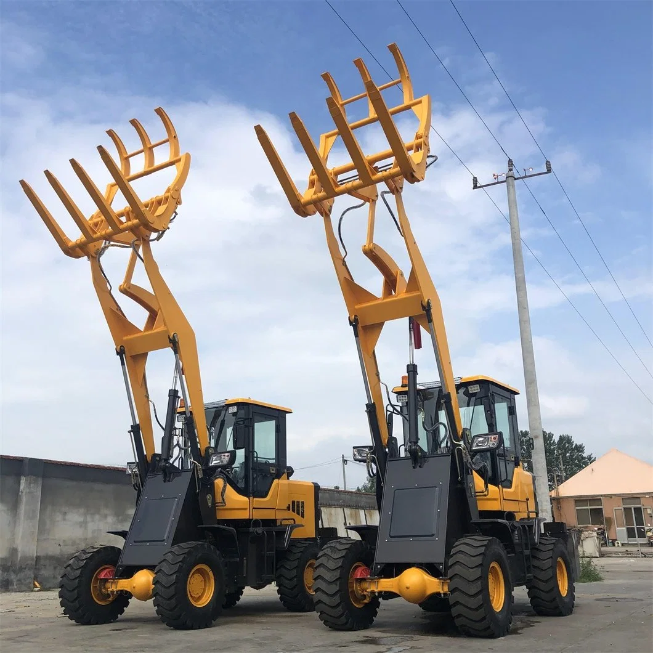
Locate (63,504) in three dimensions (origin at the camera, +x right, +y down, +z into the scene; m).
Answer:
(-6.32, 4.27, 17.23)

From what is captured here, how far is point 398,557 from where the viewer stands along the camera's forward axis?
8.37 meters

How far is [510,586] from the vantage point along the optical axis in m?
8.47

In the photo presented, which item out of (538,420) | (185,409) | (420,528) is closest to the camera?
(420,528)

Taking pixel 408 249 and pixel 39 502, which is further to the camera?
pixel 39 502

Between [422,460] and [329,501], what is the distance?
1427 centimetres

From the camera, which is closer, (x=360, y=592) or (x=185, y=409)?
(x=360, y=592)

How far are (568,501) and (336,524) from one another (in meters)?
16.5

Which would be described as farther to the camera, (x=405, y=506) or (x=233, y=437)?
(x=233, y=437)

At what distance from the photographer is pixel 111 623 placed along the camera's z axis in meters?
9.92

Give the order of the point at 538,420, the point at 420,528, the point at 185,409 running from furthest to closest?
1. the point at 538,420
2. the point at 185,409
3. the point at 420,528

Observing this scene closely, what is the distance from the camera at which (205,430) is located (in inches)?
428

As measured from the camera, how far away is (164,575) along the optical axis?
8789 mm

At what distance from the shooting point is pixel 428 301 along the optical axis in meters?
9.45

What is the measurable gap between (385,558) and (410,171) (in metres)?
4.96

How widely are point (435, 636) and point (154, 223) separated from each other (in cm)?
714

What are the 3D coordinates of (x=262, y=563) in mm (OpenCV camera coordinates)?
(-967, 3593, 10875)

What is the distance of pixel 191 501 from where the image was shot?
33.4 feet

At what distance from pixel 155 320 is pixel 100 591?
13.8 ft

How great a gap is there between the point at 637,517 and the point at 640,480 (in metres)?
1.86

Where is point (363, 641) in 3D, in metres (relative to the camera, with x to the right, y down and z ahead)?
(0.41, 3.46, 7.88)

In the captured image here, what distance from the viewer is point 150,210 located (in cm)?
1155

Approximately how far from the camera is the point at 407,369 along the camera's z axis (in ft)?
31.1
